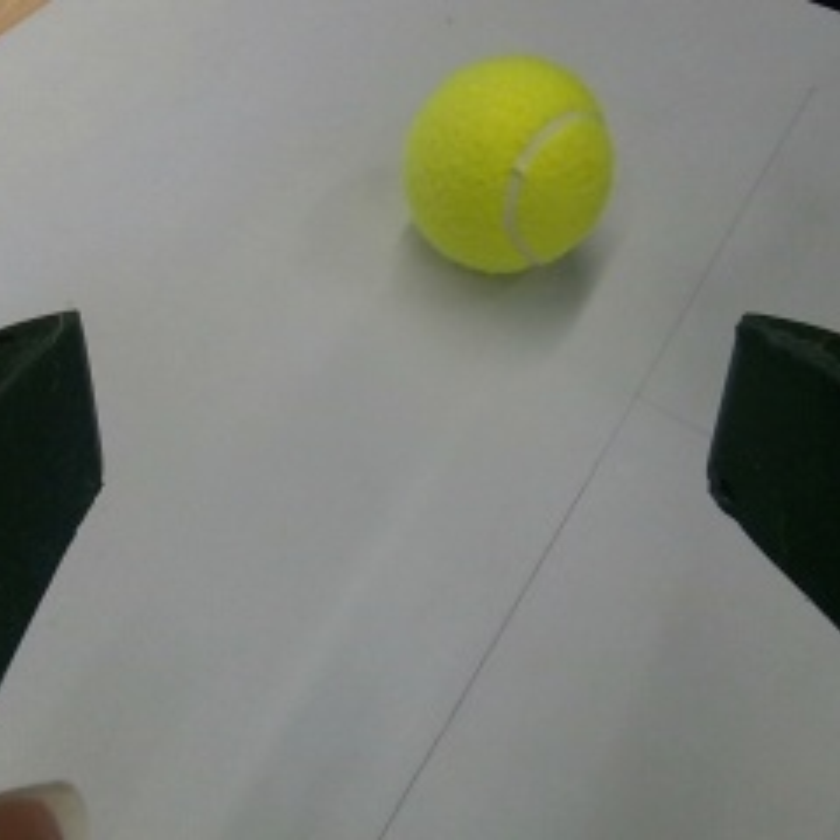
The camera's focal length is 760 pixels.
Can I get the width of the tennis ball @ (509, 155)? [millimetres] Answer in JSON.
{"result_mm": 60}
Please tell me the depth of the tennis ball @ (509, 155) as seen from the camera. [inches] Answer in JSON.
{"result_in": 8}
